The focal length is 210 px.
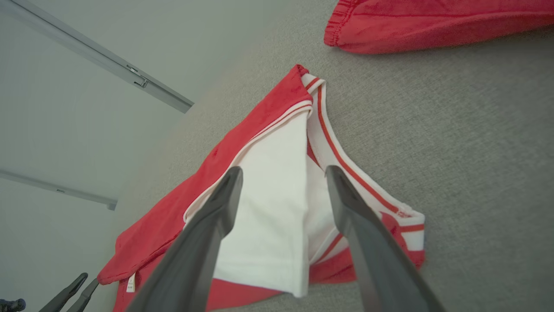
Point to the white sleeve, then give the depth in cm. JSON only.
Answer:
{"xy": [268, 195], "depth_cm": 15.8}

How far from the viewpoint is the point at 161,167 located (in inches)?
17.22

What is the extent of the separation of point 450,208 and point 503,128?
0.050 meters

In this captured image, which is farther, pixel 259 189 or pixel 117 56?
pixel 117 56

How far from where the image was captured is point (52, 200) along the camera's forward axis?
96.9 centimetres

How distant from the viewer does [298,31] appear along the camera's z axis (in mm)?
267

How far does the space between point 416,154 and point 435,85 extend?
4.8 cm

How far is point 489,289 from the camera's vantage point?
3.96 inches

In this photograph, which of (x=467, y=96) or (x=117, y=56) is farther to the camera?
(x=117, y=56)

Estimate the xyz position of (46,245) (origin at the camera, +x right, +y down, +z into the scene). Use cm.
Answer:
(-103.8, 41.4, 90.2)

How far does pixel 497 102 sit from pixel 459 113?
0.018m

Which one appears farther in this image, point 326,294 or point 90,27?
point 90,27

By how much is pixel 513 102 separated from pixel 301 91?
0.130m

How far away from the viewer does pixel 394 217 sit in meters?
0.125

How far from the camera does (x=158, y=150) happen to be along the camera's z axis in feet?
1.692

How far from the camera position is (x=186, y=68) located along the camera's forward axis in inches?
27.10

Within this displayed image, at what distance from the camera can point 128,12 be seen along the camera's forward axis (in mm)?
537

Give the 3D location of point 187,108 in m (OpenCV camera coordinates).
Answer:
(-0.336, -0.172, 0.804)

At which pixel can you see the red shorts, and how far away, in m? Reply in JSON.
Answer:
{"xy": [432, 26], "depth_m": 0.116}
